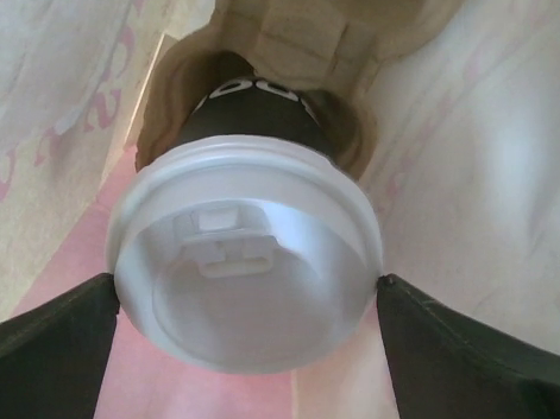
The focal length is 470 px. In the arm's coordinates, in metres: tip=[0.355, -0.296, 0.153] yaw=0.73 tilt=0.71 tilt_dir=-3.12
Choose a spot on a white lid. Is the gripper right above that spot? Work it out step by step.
White lid: at (244, 254)
Going straight down, the gripper lands at: (247, 286)
Error right in the picture ~ 0.005 m
Error up in the picture ~ 0.016 m
Picture right, in the arm's axes = (cos(yaw), sin(yaw)) = (cos(0.73), sin(0.73)) = (0.745, 0.667)
Picture up, in the arm's axes = (-sin(yaw), cos(yaw)) = (-0.667, 0.745)
Move = error right * picture right + error up * picture up = 0.005 * (0.745, 0.667) + 0.016 * (-0.667, 0.745) = (-0.007, 0.015) m
Goal = tip + move = (0.355, -0.296) + (-0.007, 0.015) = (0.348, -0.281) m
Distance to move = sqrt((-0.007)**2 + 0.015**2) = 0.017 m
Lined up (within 0.02 m)? 0.017 < 0.02, so yes
